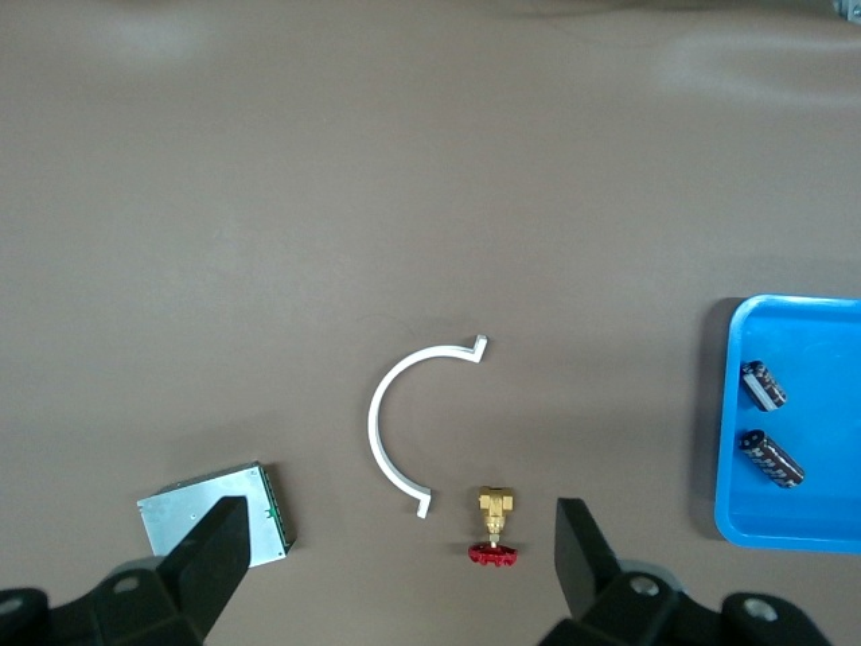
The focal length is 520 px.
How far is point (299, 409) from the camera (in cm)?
56.0
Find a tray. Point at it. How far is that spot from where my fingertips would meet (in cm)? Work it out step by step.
Where the fingertips would meet: at (402, 526), depth ≈ 16.4 cm
Tray: at (807, 403), depth ≈ 56.1 cm
Forward = object depth − fingertip depth = 56.1 − 16.4 = 39.7 cm
Right of the fingertips ≈ 41.5 cm
Down from the fingertips ≈ 1.8 cm
Total distance = √(forward² + right² + down²) = √(39.7² + 41.5² + 1.8²) = 57.5 cm
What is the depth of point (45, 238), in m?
0.552
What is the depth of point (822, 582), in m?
0.571
